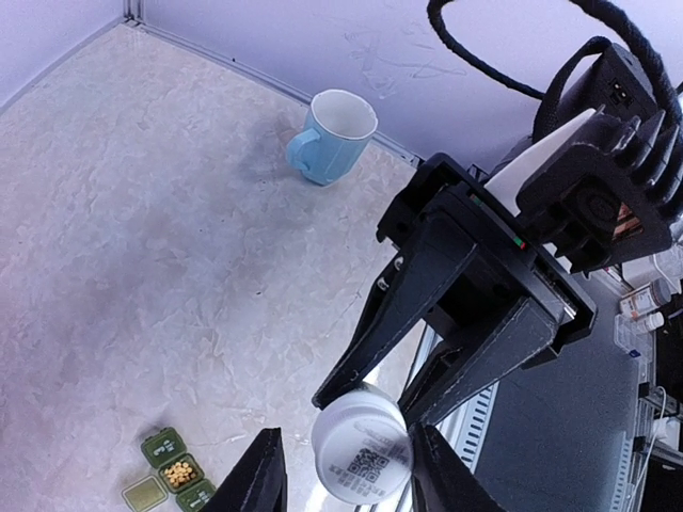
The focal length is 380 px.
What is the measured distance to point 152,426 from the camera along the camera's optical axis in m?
0.32

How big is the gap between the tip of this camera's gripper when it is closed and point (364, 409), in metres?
0.01

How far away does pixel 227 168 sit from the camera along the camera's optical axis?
0.47 m

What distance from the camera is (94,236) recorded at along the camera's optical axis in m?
0.38

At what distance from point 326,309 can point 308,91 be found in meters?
0.41

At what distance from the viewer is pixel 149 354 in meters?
0.35

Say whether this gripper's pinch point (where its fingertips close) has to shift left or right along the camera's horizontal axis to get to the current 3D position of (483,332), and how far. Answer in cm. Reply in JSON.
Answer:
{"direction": "right", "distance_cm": 5.3}

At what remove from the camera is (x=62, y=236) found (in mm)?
360

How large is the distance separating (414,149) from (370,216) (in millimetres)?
212

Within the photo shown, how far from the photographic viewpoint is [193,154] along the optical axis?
1.520 ft

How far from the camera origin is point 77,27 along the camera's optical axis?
0.47m

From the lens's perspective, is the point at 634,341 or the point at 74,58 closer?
the point at 74,58

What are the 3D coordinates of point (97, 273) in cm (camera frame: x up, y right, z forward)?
(-1.9, -27.3, 36.0)

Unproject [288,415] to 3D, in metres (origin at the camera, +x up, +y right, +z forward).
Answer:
(-0.166, -0.057, 0.370)

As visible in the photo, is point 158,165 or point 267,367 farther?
point 158,165

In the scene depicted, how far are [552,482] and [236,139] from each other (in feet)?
2.20

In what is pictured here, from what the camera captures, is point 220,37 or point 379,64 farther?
point 220,37

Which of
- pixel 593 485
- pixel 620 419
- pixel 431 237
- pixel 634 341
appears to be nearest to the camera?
pixel 431 237

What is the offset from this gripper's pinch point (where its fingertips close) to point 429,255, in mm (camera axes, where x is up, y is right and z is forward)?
(51, 30, 39)

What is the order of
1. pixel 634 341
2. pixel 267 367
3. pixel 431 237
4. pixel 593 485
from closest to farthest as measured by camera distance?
pixel 431 237 < pixel 267 367 < pixel 593 485 < pixel 634 341

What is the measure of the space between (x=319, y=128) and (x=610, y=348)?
633 millimetres

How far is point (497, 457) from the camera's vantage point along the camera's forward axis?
41.5 cm

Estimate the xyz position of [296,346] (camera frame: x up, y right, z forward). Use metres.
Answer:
(-0.098, -0.051, 0.405)

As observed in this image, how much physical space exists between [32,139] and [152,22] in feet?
1.25

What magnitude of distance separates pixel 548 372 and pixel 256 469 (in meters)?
0.55

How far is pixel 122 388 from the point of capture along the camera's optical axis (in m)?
0.32

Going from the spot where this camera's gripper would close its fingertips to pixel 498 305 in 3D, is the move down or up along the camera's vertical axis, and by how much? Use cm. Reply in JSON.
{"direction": "up", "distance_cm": 3.1}
